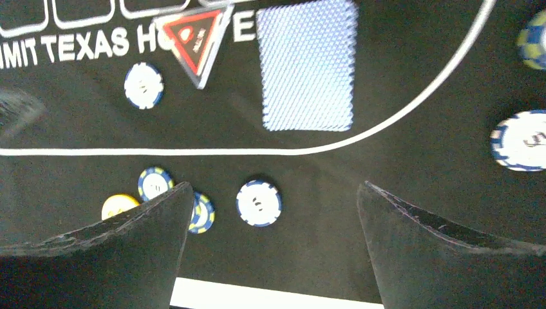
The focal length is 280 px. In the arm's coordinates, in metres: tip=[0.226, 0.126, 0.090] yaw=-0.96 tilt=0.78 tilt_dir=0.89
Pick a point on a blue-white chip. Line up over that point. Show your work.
Blue-white chip: at (258, 196)
Going straight down, the gripper lands at: (303, 161)
Offset right in the image ≈ -0.038 m
Offset up in the image ≈ -0.031 m
Image right, in the arm's axes = (cos(yaw), sin(yaw)) = (cos(-0.96), sin(-0.96)) = (0.574, -0.819)
Image up, in the arm's axes = (-sin(yaw), cos(yaw)) = (0.819, 0.574)
Move = offset right × image right + offset up × image up = -0.038 × (0.574, -0.819) + (-0.031) × (0.819, 0.574) = (-0.047, 0.013) m
Goal = tip + move = (0.226, 0.126) + (-0.047, 0.013) = (0.179, 0.139) m
Distance to move = √((-0.047)² + 0.013²) = 0.049 m
Lined up before the move (within 0.02 m)? 0.049 ≥ 0.02, so no
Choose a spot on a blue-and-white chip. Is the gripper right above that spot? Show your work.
Blue-and-white chip: at (518, 135)
Going straight down, the gripper lands at: (303, 161)
Offset right in the image ≈ 0.147 m
Offset up in the image ≈ 0.024 m
Image right, in the arm's axes = (cos(yaw), sin(yaw)) = (cos(-0.96), sin(-0.96)) = (0.574, -0.819)
Image up, in the arm's axes = (-sin(yaw), cos(yaw)) = (0.819, 0.574)
Move = offset right × image right + offset up × image up = 0.147 × (0.574, -0.819) + 0.024 × (0.819, 0.574) = (0.104, -0.107) m
Goal = tip + move = (0.226, 0.126) + (0.104, -0.107) = (0.330, 0.019) m
Distance to move = √(0.104² + (-0.107)²) = 0.149 m
Lined up (within 0.02 m)? 0.149 ≥ 0.02, so no
